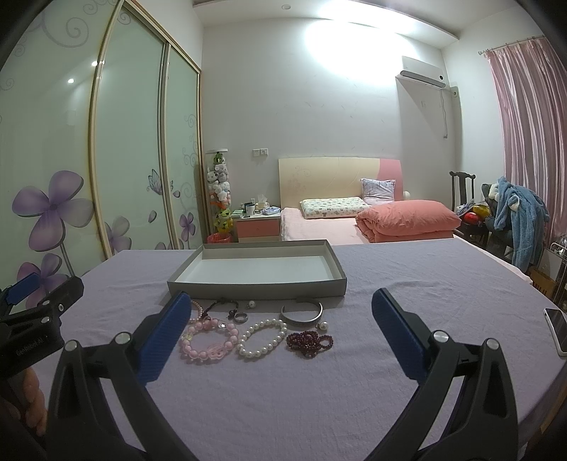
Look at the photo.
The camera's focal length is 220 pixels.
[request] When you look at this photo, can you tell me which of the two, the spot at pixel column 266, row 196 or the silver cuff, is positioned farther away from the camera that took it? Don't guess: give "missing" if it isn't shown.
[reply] the spot at pixel column 266, row 196
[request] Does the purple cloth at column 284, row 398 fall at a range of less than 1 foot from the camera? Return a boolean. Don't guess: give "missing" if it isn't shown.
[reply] true
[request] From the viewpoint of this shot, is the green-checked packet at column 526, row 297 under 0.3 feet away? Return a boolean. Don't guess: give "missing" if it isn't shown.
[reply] missing
